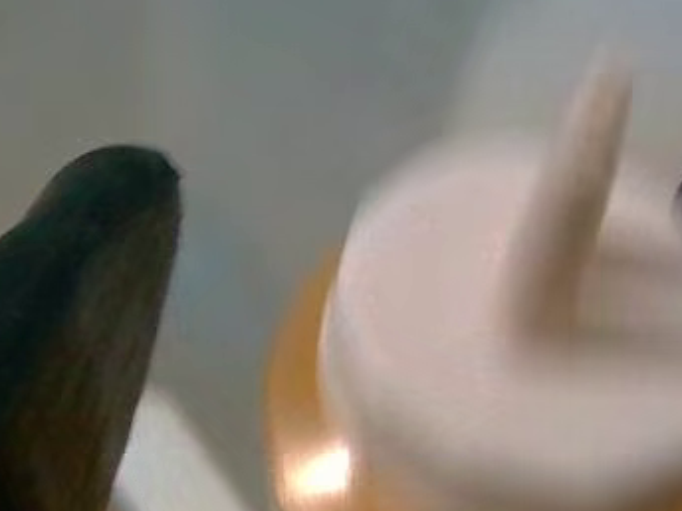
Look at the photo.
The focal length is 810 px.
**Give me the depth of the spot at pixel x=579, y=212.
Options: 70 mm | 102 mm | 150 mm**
70 mm

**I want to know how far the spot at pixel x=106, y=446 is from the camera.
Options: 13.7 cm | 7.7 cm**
7.7 cm

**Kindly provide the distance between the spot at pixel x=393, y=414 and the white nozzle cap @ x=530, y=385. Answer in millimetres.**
12 mm

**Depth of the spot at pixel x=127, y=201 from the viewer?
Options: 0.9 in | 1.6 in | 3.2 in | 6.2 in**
3.2 in

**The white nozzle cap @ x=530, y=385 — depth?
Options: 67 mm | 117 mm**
67 mm

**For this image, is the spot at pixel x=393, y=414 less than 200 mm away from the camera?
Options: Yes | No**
Yes

